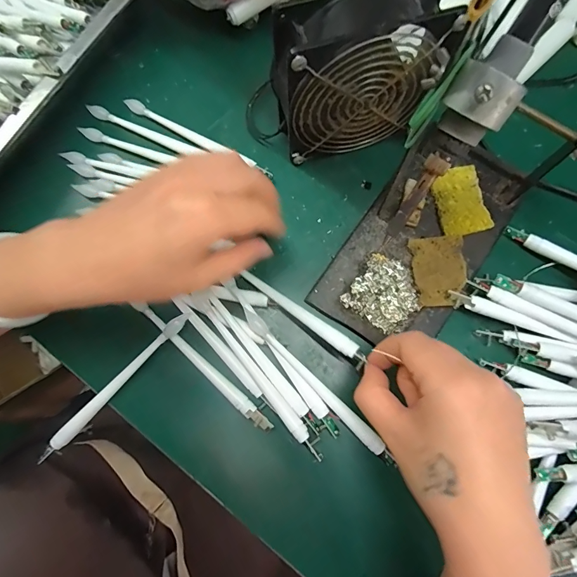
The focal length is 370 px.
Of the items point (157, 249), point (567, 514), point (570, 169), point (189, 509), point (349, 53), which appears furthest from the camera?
point (189, 509)

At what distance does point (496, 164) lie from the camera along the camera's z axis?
31.7 centimetres

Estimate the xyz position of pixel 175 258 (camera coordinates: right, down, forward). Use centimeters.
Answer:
(-6.2, -1.7, 20.5)

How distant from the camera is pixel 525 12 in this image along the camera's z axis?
0.530 ft

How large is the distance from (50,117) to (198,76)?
14.2 centimetres

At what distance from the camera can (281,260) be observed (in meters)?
0.318

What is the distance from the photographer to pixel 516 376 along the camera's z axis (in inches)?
11.03

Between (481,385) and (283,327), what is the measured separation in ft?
0.515

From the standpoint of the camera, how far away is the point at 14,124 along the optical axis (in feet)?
0.973

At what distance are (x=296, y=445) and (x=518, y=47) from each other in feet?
0.958

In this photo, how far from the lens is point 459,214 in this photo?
11.95 inches

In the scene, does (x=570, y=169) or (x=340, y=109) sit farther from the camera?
(x=570, y=169)

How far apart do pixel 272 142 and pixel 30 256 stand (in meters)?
0.212

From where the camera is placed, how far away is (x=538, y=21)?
0.160 m

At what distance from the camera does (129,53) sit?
368 mm

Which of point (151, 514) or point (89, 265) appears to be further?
point (151, 514)

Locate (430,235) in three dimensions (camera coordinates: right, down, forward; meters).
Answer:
(0.115, -0.043, 0.303)

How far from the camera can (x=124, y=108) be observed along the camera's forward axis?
0.350m

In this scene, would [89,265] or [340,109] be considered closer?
[89,265]

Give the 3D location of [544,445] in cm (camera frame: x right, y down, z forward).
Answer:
(18.0, 11.0, 26.2)

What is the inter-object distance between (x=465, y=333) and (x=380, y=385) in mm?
110

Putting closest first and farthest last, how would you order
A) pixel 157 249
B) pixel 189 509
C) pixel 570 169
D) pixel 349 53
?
1. pixel 157 249
2. pixel 349 53
3. pixel 570 169
4. pixel 189 509

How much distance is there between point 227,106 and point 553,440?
14.81 inches
